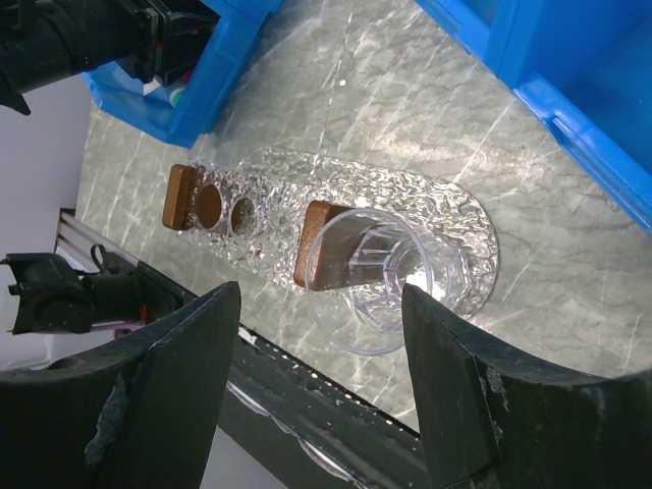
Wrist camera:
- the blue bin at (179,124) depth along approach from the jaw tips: 290 millimeters
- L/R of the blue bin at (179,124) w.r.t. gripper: left
